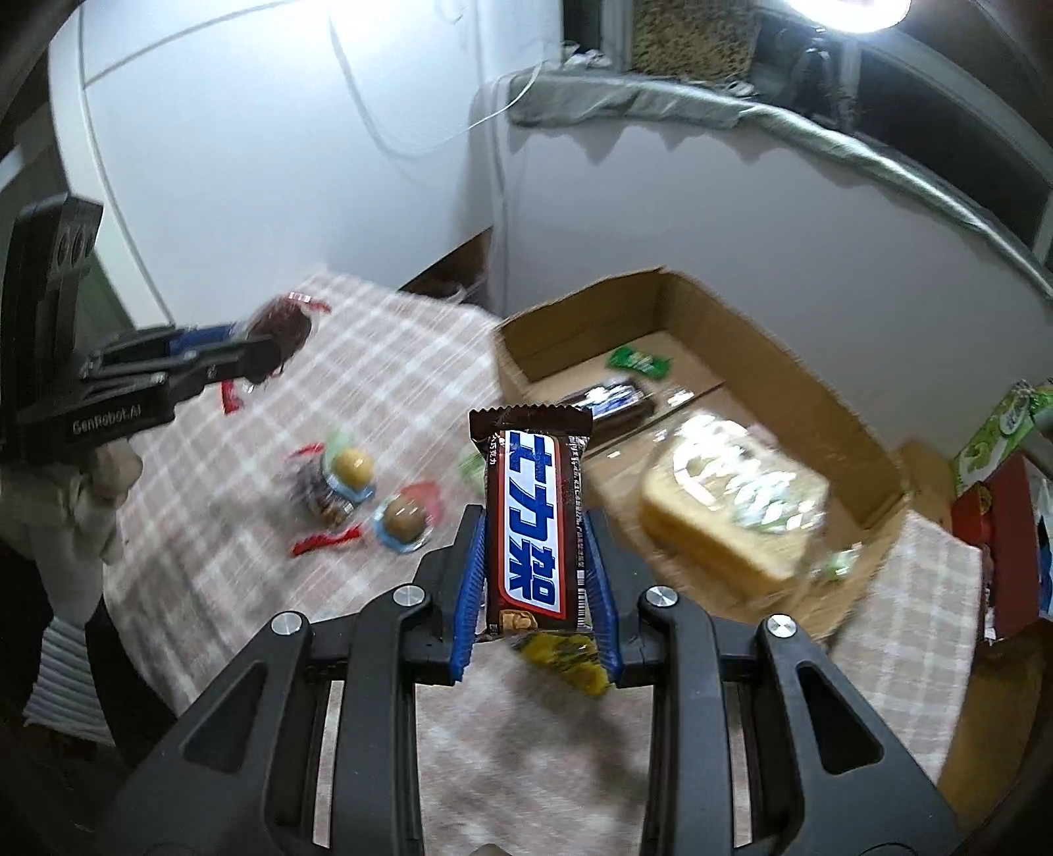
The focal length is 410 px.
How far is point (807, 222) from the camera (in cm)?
44.8
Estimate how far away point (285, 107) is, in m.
0.317
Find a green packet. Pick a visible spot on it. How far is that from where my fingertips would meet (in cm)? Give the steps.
Where the fingertips would meet: at (532, 528), depth: about 12.9 cm
Green packet: at (656, 367), depth: about 30.5 cm
Forward = object depth - fingertip depth = 30.5 - 12.9 = 17.6 cm
Right of the fingertips: about 9.8 cm
Down from the fingertips: about -7.5 cm
Distance = sqrt(forward^2 + right^2 + down^2) = sqrt(17.6^2 + 9.8^2 + (-7.5)^2) = 21.5 cm
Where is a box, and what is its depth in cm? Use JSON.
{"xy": [553, 349], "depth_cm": 29.8}
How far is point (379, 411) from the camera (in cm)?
30.3
